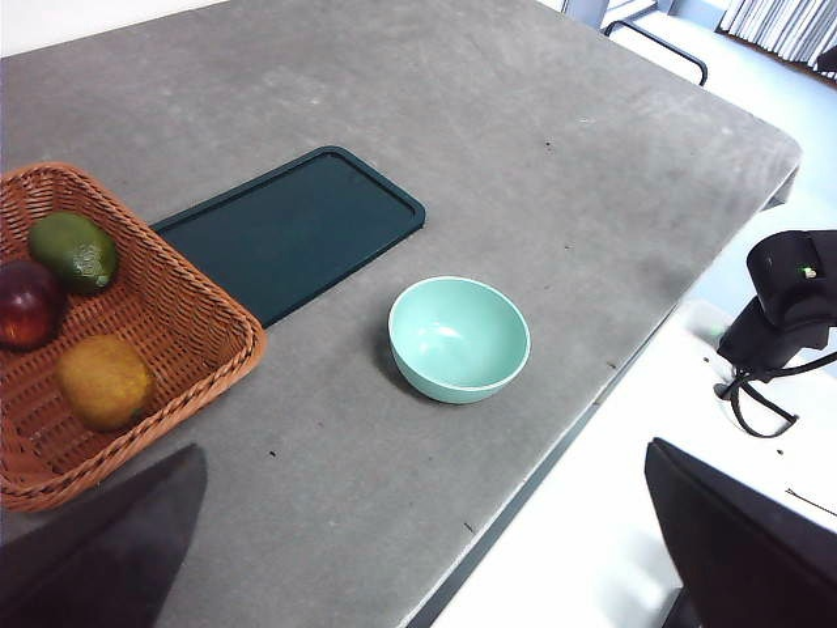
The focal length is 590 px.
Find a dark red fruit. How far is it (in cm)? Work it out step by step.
Location: (26, 305)
Opposite edges: (33, 262), (33, 348)
Span in pixels = 348 − 262 = 86 px
Actual span ≈ 6.5 cm
Depth = focal length × actual span / span in pixels = 590 × 6.5 / 86 = 44.6 cm
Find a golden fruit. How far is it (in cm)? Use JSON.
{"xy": [106, 380], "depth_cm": 41.0}
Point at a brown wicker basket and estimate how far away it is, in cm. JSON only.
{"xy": [198, 329], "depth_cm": 47.8}
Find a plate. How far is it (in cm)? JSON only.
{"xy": [294, 229], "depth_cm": 60.7}
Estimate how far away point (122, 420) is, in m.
0.417
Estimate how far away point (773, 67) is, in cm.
294.4
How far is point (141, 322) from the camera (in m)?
0.498
